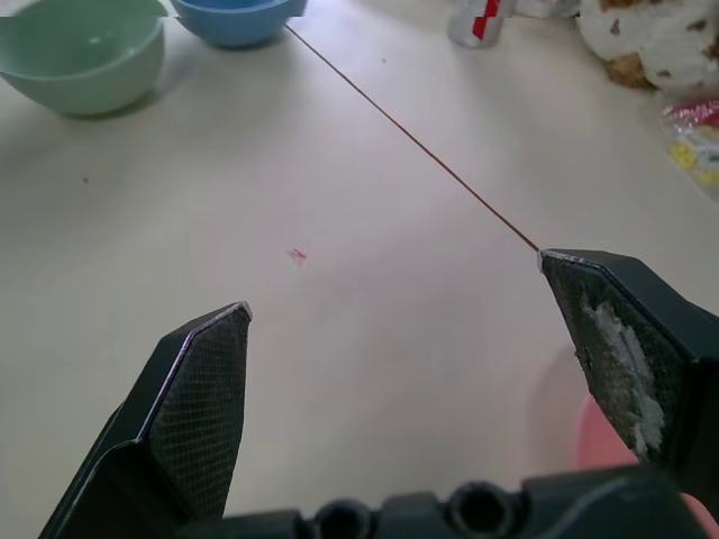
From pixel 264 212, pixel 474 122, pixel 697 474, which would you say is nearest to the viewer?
pixel 697 474

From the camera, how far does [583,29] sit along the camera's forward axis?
1.263 ft

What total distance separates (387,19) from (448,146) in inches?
7.16

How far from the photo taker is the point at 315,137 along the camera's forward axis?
1.143 feet

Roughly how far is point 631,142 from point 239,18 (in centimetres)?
35.0

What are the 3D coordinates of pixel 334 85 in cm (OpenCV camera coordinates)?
(-1.7, -16.1, 38.5)

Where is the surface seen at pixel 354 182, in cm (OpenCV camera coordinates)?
(0.0, -6.4, 32.7)

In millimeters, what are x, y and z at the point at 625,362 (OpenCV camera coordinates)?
(44, 15, 71)

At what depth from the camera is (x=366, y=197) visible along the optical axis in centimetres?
32.0

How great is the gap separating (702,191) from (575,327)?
351mm

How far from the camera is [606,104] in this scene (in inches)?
15.47

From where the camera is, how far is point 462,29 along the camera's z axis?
413mm

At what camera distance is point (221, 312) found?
93mm

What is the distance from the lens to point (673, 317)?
6.3 centimetres

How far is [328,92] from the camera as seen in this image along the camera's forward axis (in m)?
0.38

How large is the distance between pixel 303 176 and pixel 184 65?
16.7 centimetres

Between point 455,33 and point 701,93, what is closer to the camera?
point 701,93

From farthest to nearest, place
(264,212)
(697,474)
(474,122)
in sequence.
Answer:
(474,122), (264,212), (697,474)

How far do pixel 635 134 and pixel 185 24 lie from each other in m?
0.40

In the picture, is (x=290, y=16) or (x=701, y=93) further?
(x=290, y=16)

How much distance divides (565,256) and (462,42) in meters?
0.40

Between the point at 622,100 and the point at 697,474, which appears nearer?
the point at 697,474

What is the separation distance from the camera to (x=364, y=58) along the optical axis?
0.41m
